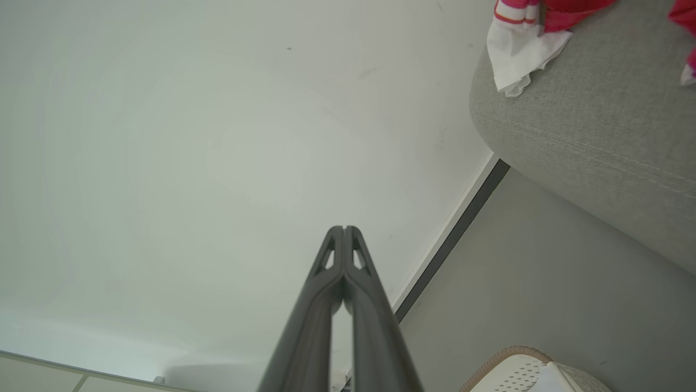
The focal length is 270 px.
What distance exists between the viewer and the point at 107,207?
2.112ft

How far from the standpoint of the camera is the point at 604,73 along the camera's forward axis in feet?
0.566

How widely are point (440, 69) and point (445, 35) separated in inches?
2.43

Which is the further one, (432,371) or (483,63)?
(432,371)

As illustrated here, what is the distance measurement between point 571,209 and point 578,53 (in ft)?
1.360

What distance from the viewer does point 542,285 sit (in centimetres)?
51.0

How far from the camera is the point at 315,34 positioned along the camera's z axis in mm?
501

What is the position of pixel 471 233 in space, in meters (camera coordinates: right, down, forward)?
(0.345, 0.047, 0.734)

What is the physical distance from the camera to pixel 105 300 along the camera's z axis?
0.793 metres

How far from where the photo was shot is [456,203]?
70.8 centimetres

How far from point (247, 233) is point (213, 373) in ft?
2.269

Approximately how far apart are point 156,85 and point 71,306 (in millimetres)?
777

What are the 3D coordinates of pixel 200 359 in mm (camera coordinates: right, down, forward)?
(-545, 530, 969)

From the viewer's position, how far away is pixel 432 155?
63.8 centimetres

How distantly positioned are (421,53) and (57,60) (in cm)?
71.5

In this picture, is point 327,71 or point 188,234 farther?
point 188,234

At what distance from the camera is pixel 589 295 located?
42.9 centimetres

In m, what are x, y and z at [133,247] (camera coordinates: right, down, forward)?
(-0.581, 0.085, 0.708)

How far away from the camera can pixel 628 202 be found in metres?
0.177

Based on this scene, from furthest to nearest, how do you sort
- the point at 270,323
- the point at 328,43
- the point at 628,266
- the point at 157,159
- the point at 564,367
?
the point at 270,323
the point at 157,159
the point at 328,43
the point at 628,266
the point at 564,367

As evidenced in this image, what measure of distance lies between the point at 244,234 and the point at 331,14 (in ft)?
1.768

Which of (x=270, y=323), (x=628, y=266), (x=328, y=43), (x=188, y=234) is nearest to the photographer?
(x=628, y=266)

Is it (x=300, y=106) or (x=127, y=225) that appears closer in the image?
(x=300, y=106)
